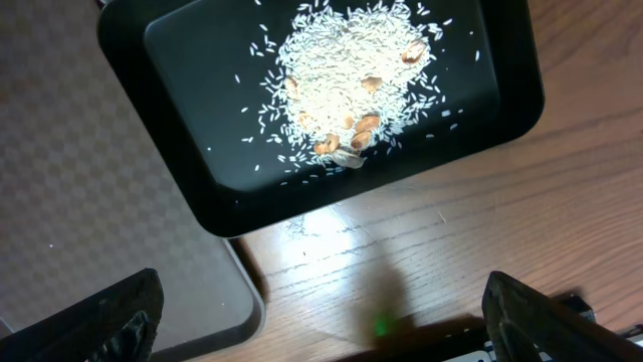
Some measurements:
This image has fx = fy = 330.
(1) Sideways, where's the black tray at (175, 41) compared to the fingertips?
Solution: Probably 0.113 metres left.
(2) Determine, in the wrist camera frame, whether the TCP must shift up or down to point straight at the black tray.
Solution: Go up.
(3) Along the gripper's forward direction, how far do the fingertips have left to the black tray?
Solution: Roughly 0.202 metres.
